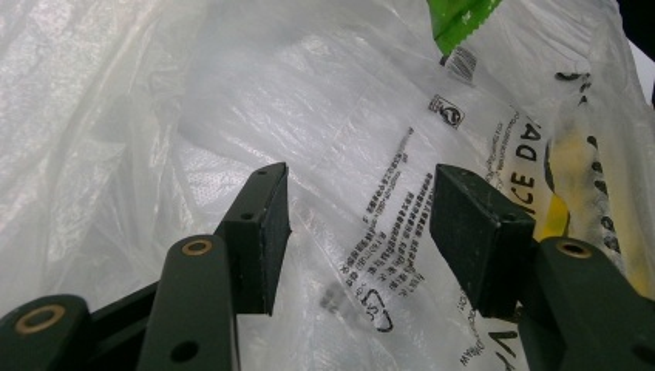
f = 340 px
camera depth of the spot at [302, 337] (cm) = 12
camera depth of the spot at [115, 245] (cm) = 11
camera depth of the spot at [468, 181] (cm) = 9
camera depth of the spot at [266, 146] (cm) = 14
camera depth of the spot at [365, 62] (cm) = 19
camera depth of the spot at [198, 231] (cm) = 12
